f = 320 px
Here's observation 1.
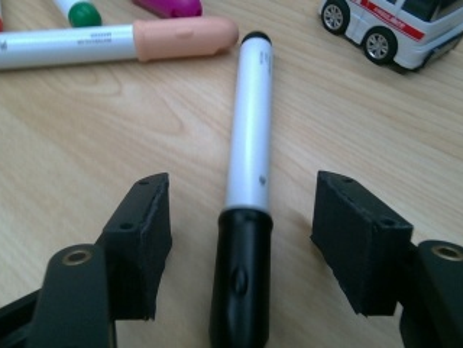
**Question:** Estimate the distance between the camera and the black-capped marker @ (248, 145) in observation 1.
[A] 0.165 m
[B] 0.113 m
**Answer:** B

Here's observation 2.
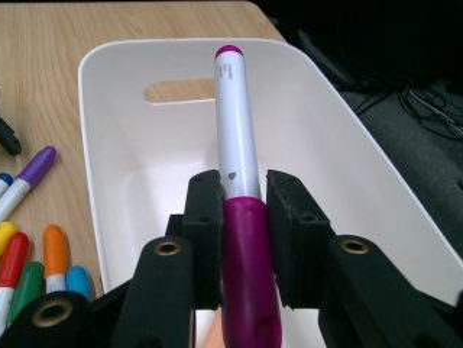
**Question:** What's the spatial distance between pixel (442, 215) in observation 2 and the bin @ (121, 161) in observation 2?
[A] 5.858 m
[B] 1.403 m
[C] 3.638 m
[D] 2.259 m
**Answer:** B

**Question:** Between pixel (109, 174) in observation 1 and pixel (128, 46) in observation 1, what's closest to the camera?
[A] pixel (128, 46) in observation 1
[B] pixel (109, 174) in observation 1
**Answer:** B

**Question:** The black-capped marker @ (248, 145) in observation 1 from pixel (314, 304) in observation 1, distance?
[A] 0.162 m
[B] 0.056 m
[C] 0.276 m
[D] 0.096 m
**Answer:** B

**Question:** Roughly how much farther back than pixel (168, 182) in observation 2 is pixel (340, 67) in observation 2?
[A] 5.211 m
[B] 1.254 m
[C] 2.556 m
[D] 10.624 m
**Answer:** B

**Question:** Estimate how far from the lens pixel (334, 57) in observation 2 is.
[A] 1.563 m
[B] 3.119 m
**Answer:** A

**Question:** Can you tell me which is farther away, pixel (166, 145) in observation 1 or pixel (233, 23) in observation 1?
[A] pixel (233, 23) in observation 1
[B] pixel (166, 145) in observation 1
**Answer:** A

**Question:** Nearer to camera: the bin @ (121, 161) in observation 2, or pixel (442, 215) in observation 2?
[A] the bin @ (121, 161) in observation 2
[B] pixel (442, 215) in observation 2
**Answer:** A

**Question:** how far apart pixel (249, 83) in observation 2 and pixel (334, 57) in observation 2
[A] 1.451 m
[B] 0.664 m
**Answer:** A

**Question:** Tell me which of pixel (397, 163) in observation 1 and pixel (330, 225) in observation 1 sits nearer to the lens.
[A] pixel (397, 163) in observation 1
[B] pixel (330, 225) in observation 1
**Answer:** B

